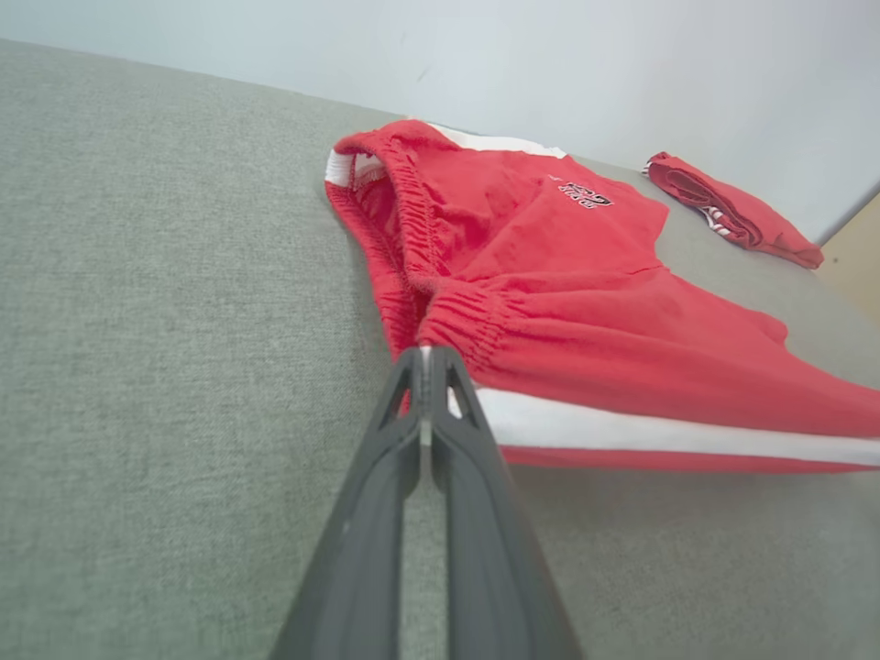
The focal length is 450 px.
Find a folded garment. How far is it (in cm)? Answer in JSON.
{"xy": [732, 212], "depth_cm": 48.2}
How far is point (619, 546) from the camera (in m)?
0.187
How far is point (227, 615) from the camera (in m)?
0.124
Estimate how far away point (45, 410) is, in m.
0.139
